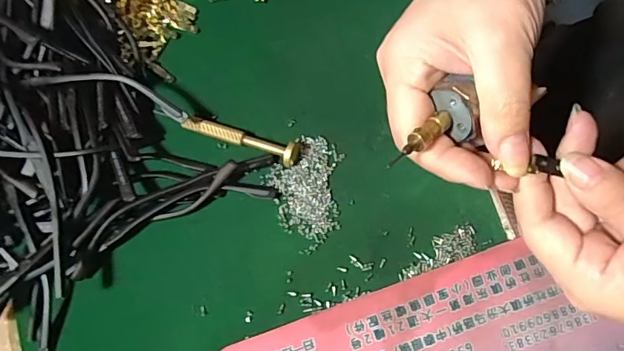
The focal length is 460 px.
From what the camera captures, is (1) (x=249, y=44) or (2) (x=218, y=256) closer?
(2) (x=218, y=256)

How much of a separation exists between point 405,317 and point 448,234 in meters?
0.06

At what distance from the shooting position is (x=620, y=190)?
17.3 centimetres

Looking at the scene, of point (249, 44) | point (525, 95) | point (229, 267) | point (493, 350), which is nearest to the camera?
point (525, 95)

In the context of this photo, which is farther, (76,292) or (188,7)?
(188,7)

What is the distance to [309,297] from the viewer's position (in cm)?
26.4

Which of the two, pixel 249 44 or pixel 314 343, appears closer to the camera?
pixel 314 343

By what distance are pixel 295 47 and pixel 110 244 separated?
0.17 m

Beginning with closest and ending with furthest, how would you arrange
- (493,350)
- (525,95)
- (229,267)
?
(525,95) → (493,350) → (229,267)

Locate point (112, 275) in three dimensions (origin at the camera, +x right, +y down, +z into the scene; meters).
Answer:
(-0.115, 0.059, 0.281)

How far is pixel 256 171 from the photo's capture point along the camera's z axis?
11.28 inches

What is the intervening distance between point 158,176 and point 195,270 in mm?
62

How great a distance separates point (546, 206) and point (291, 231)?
14.4 cm

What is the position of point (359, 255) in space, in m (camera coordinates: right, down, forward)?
(0.028, 0.047, 0.268)

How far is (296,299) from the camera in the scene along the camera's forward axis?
0.868 ft

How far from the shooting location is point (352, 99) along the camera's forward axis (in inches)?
11.70

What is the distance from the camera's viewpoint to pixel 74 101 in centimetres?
29.6

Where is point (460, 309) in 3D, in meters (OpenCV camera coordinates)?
(0.084, 0.076, 0.249)

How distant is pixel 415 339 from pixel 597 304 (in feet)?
0.34

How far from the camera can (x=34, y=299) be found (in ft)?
0.91

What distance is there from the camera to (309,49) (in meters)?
0.31

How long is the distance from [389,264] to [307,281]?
4.9 centimetres

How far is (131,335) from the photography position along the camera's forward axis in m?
0.27
